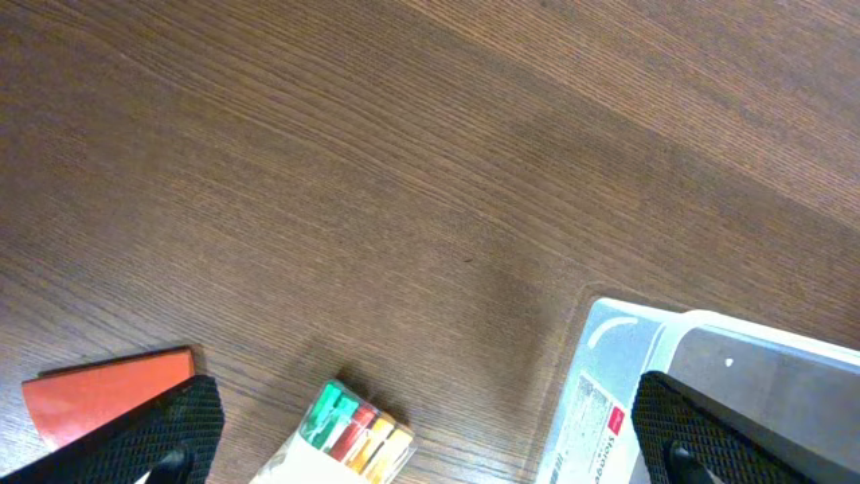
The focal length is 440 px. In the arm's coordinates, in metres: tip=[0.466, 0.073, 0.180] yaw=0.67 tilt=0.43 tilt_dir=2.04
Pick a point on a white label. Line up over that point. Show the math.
White label: at (595, 417)
Spot straight below the gripper: (402, 284)
Offset right in the image ~ 0.105 m
Offset up in the image ~ -0.067 m
Image right, in the arm's axes = (cos(yaw), sin(yaw)) = (cos(0.67), sin(0.67)) = (0.784, 0.621)
Image up, in the arm's axes = (-sin(yaw), cos(yaw)) = (-0.621, 0.784)
Move = offset right * image right + offset up * image up = 0.105 * (0.784, 0.621) + (-0.067) * (-0.621, 0.784) = (0.124, 0.013) m
New position = tip + move = (0.466, 0.073) + (0.124, 0.013) = (0.590, 0.086) m
Distance to move = sqrt(0.124**2 + 0.013**2) = 0.125 m
Lined up to begin with (within 0.02 m)? 0.125 >= 0.02, so no
